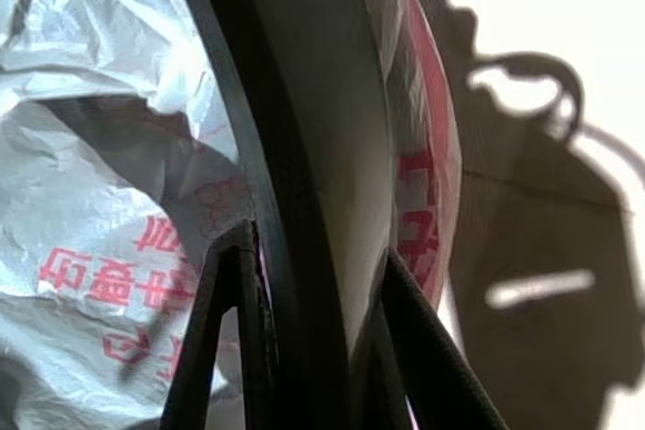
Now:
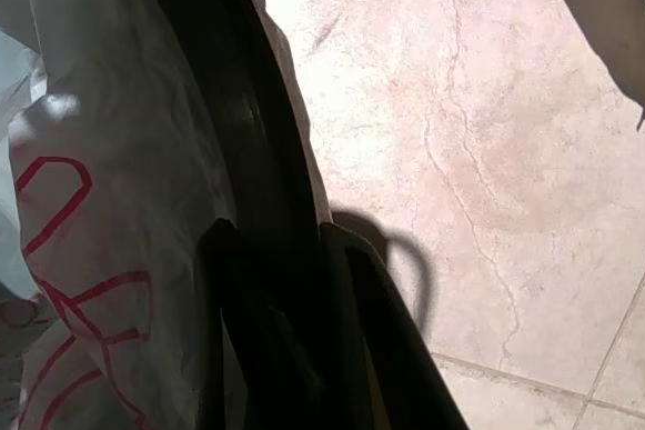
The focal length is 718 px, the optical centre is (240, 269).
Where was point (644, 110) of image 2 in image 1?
out of view
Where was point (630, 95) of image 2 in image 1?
out of view
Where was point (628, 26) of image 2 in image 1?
out of view
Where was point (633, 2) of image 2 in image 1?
out of view
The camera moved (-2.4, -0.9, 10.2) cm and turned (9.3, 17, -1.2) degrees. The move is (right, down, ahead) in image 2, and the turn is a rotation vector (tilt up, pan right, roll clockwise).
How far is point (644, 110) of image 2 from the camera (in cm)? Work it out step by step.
Same point in image 1: out of view, so can't triangulate
Estimated depth ≈ 39.5 cm
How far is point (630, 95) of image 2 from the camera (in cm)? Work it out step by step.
Same point in image 1: out of view, so can't triangulate
Estimated depth ≈ 39.2 cm
